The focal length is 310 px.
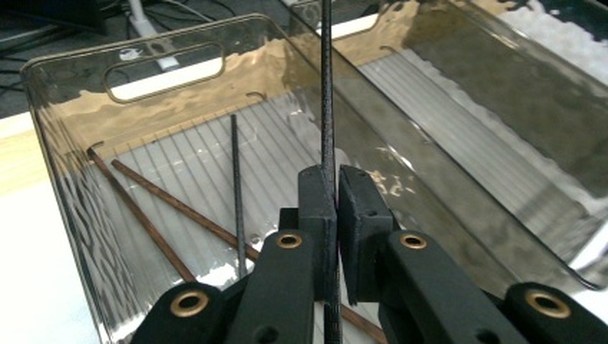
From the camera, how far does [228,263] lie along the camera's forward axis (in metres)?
0.197

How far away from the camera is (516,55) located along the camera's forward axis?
27.1cm

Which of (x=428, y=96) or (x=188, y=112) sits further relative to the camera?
(x=428, y=96)

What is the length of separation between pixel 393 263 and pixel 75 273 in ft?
0.648

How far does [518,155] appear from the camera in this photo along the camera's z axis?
28.8cm

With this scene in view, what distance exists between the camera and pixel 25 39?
1252 millimetres

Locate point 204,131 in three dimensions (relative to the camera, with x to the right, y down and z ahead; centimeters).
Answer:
(-7.9, -3.3, 25.1)

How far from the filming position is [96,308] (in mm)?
110

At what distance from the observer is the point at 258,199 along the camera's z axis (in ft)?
0.733

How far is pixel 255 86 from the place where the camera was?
0.267m

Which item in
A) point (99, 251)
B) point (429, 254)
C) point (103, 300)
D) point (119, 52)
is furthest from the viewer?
point (119, 52)

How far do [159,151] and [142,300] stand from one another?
108 millimetres

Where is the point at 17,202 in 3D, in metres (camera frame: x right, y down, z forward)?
(-0.186, 0.020, 0.201)

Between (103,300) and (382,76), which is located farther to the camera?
(382,76)

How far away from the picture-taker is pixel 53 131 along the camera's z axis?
0.165 meters

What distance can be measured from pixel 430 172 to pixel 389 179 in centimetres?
2.5

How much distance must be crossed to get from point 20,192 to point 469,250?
0.277 meters
